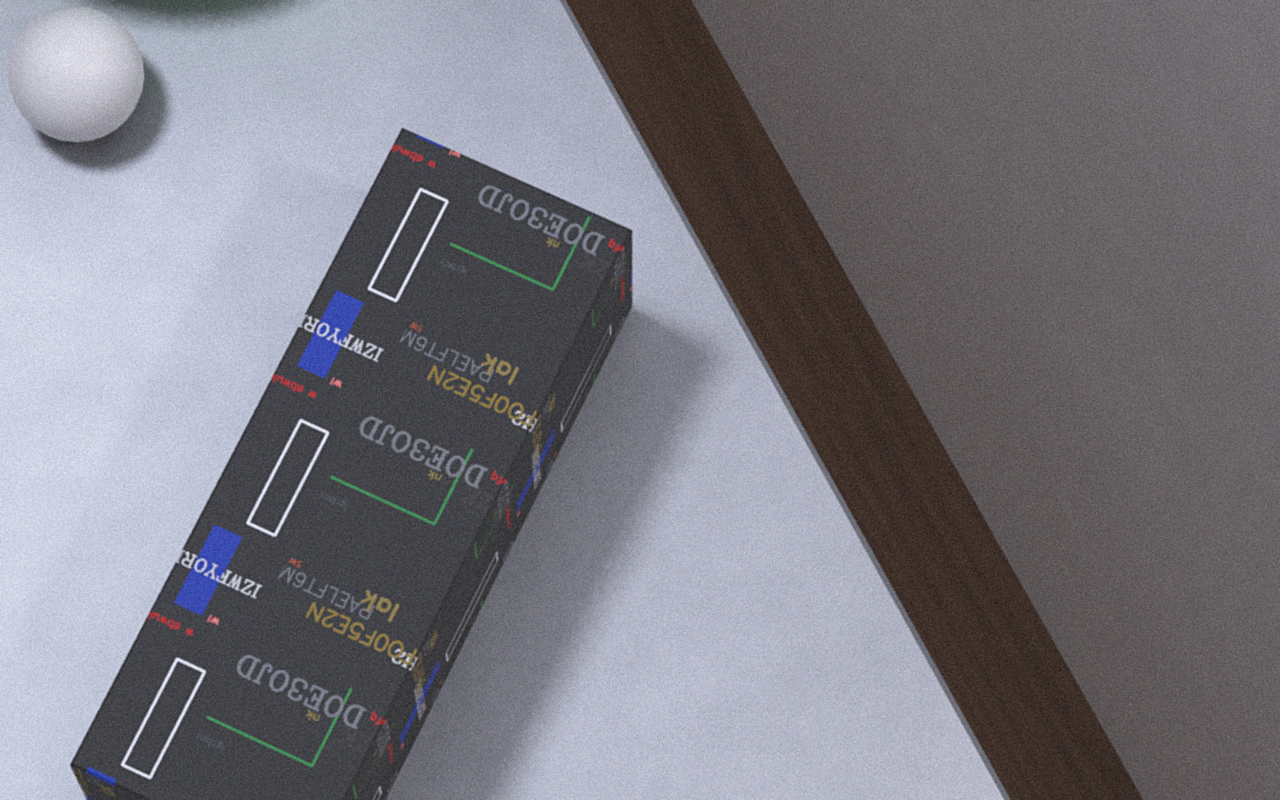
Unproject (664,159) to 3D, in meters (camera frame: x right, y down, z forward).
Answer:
(0.012, -0.122, 2.436)

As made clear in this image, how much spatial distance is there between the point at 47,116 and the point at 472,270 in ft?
0.48

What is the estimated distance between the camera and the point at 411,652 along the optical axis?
1307 mm

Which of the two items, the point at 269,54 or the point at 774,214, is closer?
the point at 269,54

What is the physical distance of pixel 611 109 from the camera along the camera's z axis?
1429 mm

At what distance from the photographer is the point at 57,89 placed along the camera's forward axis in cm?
139.2

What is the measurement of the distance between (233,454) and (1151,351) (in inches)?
26.69

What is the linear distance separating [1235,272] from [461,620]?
1.627ft

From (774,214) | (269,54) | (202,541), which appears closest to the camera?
(202,541)

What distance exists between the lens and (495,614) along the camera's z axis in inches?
54.37

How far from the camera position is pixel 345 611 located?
4.300ft

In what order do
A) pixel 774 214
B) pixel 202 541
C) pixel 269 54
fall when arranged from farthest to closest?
pixel 774 214
pixel 269 54
pixel 202 541

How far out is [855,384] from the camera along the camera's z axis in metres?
2.40

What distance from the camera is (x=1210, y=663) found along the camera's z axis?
207.4cm

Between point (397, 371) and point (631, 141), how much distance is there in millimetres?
133

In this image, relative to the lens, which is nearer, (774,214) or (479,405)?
(479,405)

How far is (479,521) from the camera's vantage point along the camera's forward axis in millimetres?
1319

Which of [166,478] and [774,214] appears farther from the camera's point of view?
[774,214]

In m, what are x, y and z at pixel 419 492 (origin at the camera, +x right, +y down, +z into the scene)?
(-0.061, 0.026, 1.321)

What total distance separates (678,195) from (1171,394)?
55.1 cm

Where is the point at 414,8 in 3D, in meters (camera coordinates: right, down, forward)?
(-0.068, -0.118, 1.438)

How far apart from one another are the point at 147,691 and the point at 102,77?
0.644 ft

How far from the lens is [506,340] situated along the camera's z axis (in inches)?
52.54
